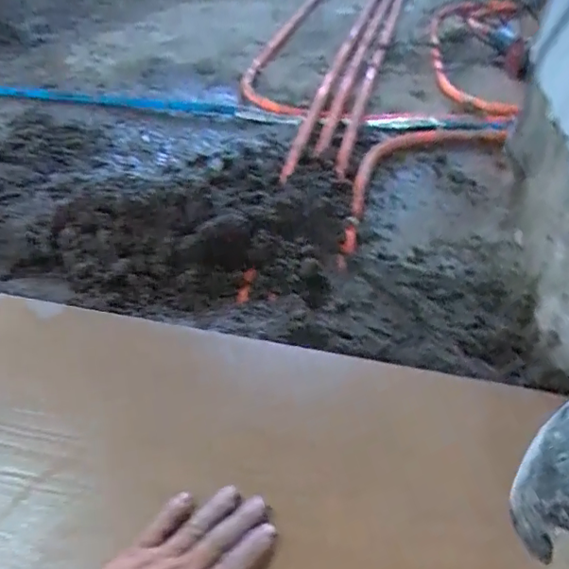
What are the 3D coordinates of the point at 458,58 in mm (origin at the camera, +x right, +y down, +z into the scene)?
(425, -552, 1314)

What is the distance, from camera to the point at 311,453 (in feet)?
1.569

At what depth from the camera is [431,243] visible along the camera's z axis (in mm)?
818

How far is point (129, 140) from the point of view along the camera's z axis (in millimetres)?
1094

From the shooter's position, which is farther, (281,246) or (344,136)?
(344,136)

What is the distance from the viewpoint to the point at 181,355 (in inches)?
22.25

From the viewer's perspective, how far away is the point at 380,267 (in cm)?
75.1

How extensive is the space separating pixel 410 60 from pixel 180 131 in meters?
0.664

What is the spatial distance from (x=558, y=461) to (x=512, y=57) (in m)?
1.113

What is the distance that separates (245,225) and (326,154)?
0.303 m

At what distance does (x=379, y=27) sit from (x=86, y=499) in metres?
1.507

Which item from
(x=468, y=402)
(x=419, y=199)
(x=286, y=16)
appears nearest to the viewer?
(x=468, y=402)

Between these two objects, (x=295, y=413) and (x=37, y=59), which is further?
(x=37, y=59)

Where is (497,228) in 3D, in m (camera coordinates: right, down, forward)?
(0.322, -0.085, 0.815)

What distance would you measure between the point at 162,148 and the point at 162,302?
44.1cm

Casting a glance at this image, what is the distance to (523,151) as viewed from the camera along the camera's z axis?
727 millimetres

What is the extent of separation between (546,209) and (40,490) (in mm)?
587

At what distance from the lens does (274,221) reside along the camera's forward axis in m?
0.782

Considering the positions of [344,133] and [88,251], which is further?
[344,133]

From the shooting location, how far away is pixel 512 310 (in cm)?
61.6

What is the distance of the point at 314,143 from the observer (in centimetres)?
102.2

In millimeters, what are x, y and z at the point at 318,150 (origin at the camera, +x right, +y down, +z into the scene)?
(61, -245, 988)

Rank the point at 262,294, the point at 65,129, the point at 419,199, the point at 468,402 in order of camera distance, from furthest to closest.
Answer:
the point at 65,129
the point at 419,199
the point at 262,294
the point at 468,402
